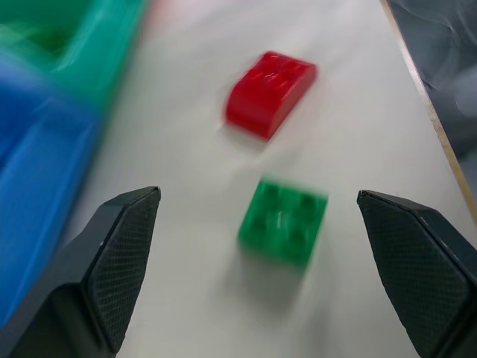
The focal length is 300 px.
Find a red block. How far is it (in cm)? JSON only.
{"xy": [262, 98], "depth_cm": 16.8}
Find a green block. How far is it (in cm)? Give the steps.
Location: (284, 216)
Opposite edges: (247, 211), (318, 233)
Size in pixels = sqrt((318 - 247)^2 + (233 - 211)^2) = 74 px
Physical size ≈ 3.2 cm
Distance = focal length * physical size / size in pixels = 300 * 3.2 / 74 = 13.0 cm
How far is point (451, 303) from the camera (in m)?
0.061
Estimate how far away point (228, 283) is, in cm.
13.7
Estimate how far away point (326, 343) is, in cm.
11.9
